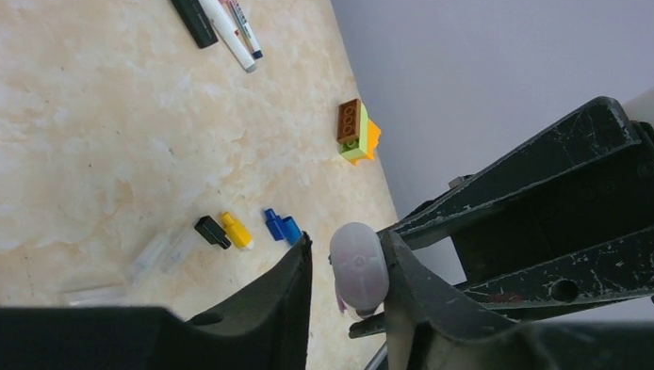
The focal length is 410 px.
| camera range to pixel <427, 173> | 69 centimeters. |
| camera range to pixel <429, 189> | 69 centimeters. |
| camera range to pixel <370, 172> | 63 centimeters. |
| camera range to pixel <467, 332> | 6 centimeters. |
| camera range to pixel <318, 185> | 51 centimeters. |
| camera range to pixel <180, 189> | 35 centimeters. |
